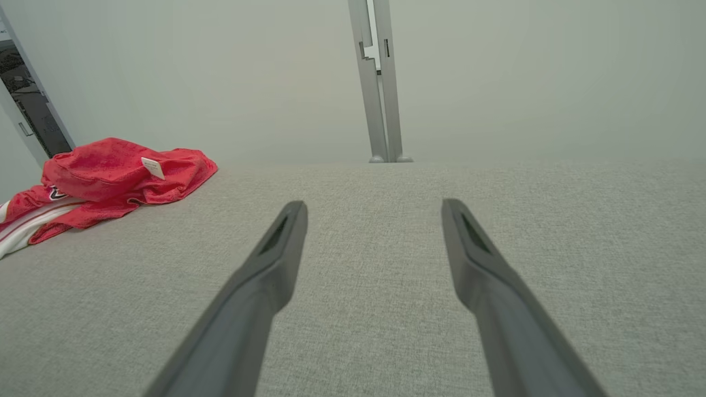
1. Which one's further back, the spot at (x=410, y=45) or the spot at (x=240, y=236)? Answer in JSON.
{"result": "spot at (x=410, y=45)"}
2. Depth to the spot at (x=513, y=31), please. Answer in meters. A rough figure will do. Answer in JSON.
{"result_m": 0.59}
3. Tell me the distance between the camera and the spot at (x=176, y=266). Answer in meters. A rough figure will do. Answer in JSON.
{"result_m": 0.33}
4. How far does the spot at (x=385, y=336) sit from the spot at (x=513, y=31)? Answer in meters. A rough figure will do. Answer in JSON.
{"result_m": 0.60}
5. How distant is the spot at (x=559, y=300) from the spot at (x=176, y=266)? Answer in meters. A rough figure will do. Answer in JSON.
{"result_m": 0.33}
